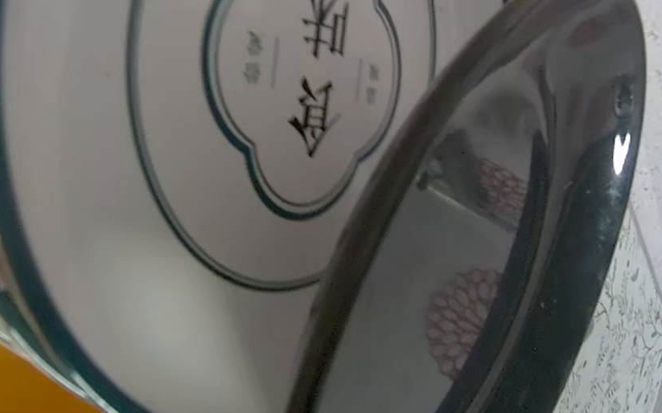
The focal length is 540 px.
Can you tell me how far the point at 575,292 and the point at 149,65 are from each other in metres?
0.157

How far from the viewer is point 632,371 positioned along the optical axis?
71.7 cm

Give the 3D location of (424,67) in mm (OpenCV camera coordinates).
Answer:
(30, -45, 183)

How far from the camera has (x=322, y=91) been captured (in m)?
0.147

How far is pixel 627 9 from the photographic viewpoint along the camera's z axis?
0.141m

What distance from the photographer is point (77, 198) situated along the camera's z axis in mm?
95

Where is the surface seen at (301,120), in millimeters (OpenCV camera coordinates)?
(-9, -22, 144)

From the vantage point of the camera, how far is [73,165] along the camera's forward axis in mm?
94

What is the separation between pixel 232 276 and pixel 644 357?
0.769m

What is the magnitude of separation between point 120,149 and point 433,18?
0.393 ft

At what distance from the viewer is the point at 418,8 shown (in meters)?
0.174

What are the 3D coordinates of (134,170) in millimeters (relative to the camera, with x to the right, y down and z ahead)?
(-40, -7, 105)

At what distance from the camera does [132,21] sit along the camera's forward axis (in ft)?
0.320

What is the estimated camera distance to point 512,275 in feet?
0.567

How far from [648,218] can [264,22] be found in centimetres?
68.3

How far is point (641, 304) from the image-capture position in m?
0.696

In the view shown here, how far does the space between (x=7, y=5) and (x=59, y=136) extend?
0.022m

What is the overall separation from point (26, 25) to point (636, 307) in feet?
2.410
